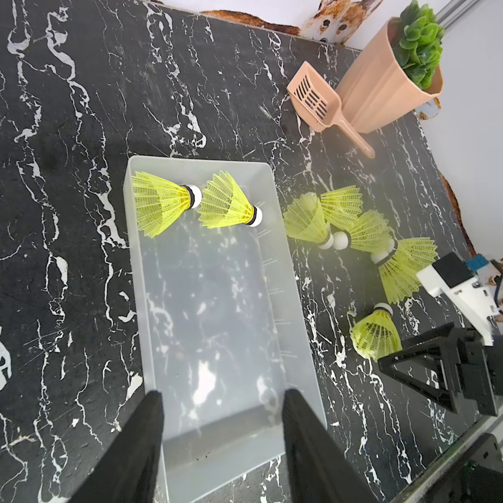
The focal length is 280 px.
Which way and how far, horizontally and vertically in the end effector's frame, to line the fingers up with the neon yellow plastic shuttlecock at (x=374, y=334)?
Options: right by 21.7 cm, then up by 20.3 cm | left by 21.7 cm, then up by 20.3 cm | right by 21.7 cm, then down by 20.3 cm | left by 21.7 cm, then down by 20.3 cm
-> right by 21.7 cm, then down by 20.3 cm
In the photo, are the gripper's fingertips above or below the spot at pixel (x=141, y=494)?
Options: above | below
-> above
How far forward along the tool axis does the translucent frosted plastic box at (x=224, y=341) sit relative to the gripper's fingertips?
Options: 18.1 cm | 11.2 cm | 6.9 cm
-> 18.1 cm
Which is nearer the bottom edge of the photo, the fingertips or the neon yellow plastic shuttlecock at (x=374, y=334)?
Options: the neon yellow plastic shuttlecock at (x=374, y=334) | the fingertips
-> the fingertips
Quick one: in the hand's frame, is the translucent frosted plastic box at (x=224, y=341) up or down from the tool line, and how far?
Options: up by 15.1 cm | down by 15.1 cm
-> down by 15.1 cm
